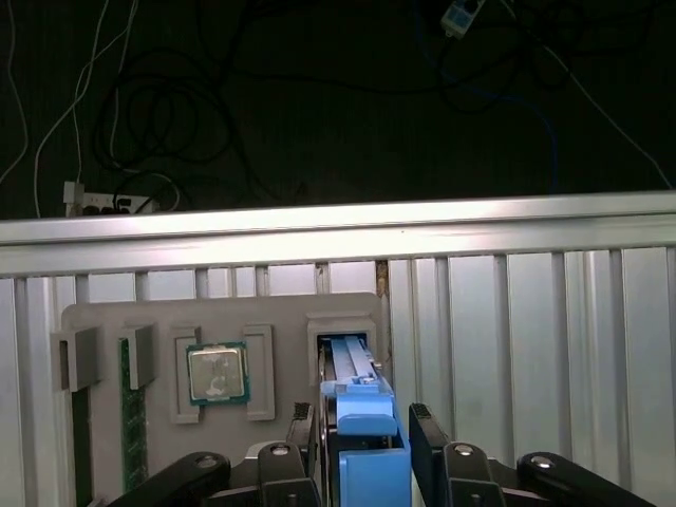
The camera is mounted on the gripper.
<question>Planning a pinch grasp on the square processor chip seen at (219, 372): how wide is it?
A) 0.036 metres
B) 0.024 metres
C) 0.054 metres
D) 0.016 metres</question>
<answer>A</answer>
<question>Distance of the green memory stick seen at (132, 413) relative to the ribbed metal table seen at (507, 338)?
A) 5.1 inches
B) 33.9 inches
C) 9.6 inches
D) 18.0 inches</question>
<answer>C</answer>
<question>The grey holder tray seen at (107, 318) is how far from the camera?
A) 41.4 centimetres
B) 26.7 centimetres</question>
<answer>B</answer>
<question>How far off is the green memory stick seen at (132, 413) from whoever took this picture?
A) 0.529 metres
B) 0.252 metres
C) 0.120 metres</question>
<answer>B</answer>
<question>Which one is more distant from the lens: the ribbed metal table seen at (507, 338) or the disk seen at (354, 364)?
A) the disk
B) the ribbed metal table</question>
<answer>B</answer>
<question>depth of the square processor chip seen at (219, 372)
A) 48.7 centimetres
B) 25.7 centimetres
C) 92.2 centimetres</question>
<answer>B</answer>
